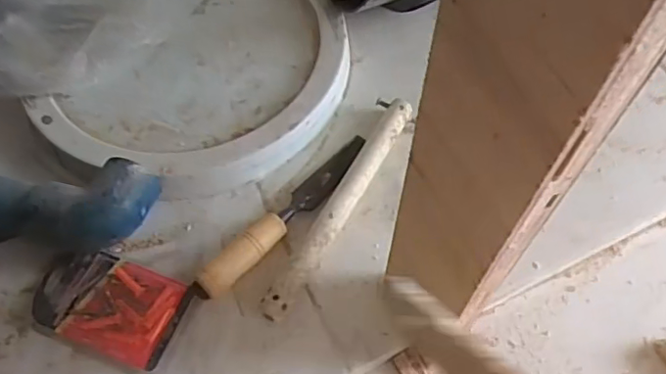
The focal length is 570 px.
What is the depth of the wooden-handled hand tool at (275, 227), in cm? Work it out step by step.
Opposite edges: (197, 295), (365, 139)
True span parallel to the image plane ≈ 19.1 cm
Span in the image = √((365 - 197)² + (295 - 139)²) = 229 px
Distance from the camera = focal length × true span / span in the image = 570 × 19.1 / 229 = 47.5 cm
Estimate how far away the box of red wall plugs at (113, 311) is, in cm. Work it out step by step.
Opposite edges: (40, 281), (173, 334)
True span parallel to the image plane ≈ 11.1 cm
Span in the image = √((173 - 40)² + (334 - 281)²) = 143 px
Distance from the camera = focal length × true span / span in the image = 570 × 11.1 / 143 = 44.2 cm
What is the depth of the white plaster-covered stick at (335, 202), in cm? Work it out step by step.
Opposite edges: (408, 102), (267, 317)
True span parallel to the image plane ≈ 21.9 cm
Span in the image = √((408 - 267)² + (317 - 102)²) = 257 px
Distance from the camera = focal length × true span / span in the image = 570 × 21.9 / 257 = 48.6 cm
